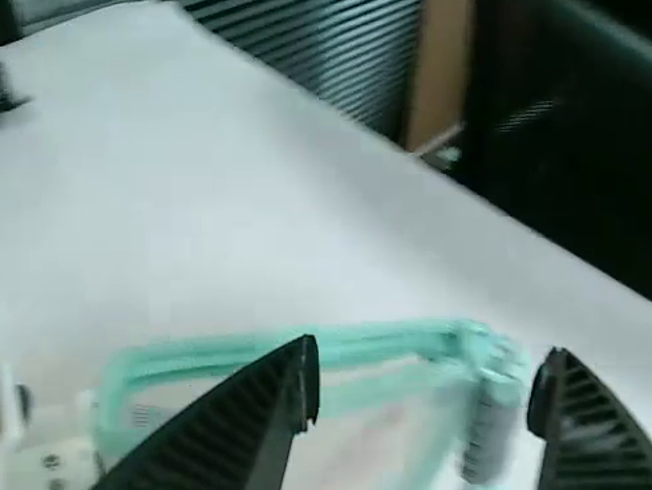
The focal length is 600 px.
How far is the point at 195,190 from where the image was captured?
493 mm

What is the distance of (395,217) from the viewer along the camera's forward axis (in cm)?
49.1

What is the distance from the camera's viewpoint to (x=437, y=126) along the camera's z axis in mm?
1421

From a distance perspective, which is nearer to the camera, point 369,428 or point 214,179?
point 369,428

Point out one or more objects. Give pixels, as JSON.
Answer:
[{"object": "zip slider", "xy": [489, 420]}]

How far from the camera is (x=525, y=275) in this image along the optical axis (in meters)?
0.464

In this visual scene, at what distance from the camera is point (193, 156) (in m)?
0.521

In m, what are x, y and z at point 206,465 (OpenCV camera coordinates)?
(-0.018, 0.033, 0.090)

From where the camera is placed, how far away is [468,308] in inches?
17.26

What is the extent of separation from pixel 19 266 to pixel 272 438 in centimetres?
38.8

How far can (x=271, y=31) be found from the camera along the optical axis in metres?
1.003

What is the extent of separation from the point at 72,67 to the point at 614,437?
0.611 metres

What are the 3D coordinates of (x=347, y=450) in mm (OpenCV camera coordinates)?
(13, 125, 360)

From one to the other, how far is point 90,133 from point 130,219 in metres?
0.112

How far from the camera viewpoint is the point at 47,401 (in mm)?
367

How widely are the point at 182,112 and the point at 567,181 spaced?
38.7 cm

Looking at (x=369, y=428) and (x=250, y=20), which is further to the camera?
(x=250, y=20)

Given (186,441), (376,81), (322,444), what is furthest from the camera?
(376,81)
